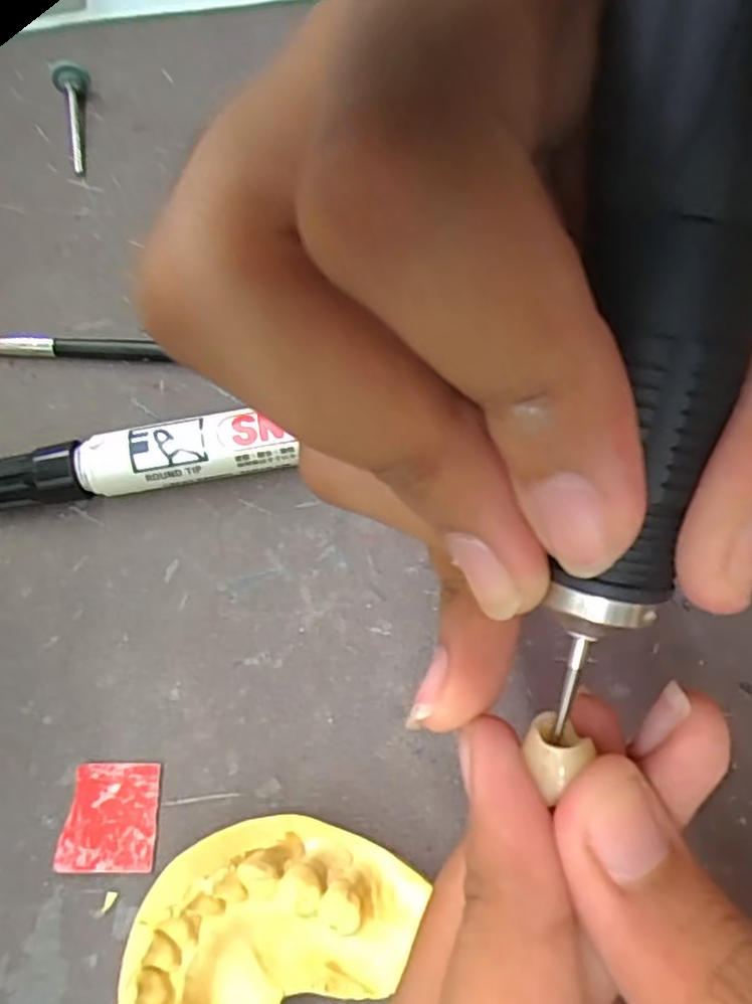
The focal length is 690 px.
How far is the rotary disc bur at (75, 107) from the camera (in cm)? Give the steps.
Opposite edges: (58, 63), (85, 175)
Actual span: about 3.6 cm
Span in pixels = sqrt((85 - 58)^2 + (175 - 63)^2) = 115 px
Distance from the camera = focal length * actual span / span in pixels = 690 * 3.6 / 115 = 21.6 cm
